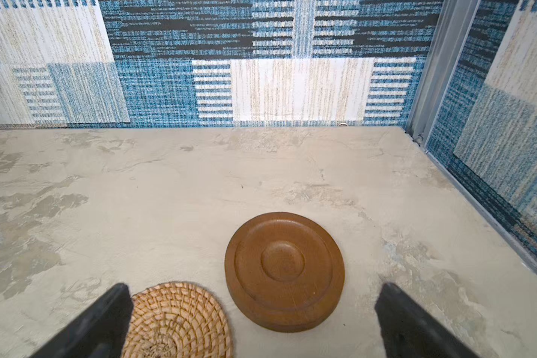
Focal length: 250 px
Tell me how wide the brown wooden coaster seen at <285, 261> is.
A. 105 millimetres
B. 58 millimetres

A

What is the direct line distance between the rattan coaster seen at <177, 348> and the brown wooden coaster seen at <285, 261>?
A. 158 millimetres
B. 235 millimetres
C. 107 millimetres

C

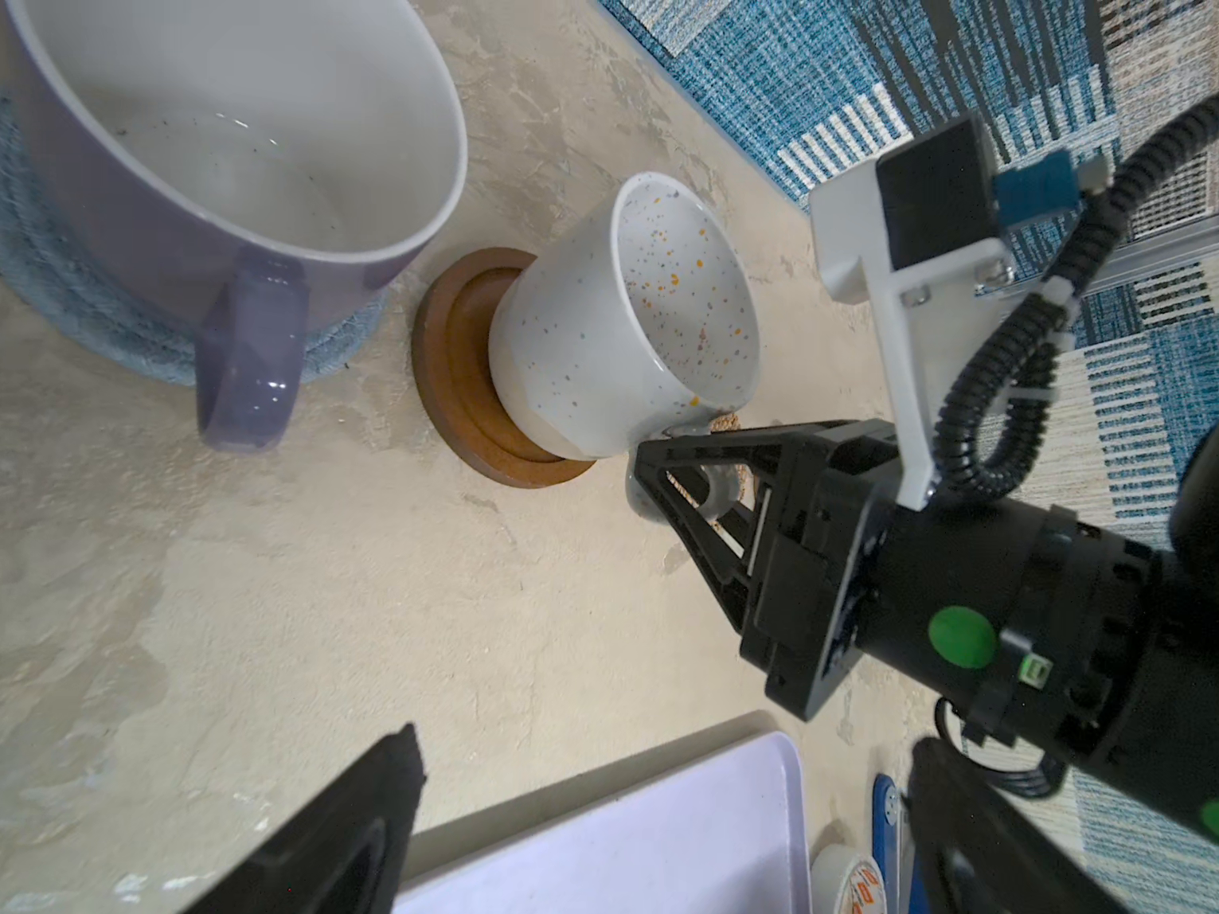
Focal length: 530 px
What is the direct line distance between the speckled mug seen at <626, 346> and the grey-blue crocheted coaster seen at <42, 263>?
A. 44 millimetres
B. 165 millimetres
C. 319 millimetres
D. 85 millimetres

B

